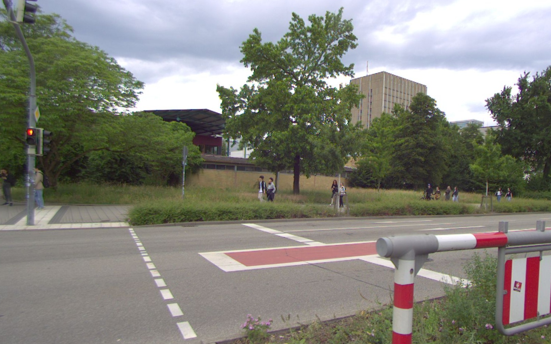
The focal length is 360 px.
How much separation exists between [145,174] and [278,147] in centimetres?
992

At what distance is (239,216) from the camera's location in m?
15.7

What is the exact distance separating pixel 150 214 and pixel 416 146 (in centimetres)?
2984

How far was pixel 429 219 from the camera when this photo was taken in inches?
693

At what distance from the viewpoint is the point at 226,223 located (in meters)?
14.2

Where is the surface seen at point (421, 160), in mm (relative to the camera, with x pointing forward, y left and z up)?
(39240, -16166, 1289)

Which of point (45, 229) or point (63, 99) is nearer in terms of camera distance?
point (45, 229)

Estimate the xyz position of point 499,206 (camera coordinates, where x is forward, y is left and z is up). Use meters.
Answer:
(25.72, -16.69, -2.48)

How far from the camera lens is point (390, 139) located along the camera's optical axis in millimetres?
39828

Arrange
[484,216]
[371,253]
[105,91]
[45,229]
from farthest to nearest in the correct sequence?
1. [484,216]
2. [105,91]
3. [45,229]
4. [371,253]

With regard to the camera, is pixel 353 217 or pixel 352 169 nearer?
pixel 353 217

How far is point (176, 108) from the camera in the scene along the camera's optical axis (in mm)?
49877

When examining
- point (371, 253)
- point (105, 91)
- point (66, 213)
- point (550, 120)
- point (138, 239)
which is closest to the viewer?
point (371, 253)

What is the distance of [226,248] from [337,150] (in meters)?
10.6

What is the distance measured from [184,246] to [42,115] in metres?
10.5

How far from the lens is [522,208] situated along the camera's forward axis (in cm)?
2717

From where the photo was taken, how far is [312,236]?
436 inches

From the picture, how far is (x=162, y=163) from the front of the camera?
27.6 meters

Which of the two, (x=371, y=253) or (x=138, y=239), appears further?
(x=138, y=239)

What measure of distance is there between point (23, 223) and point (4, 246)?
170 inches

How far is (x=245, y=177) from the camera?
37.8 meters

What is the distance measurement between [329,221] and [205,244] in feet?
23.2

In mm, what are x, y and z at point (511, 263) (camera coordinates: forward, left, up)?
(4157, -2873, -1075)
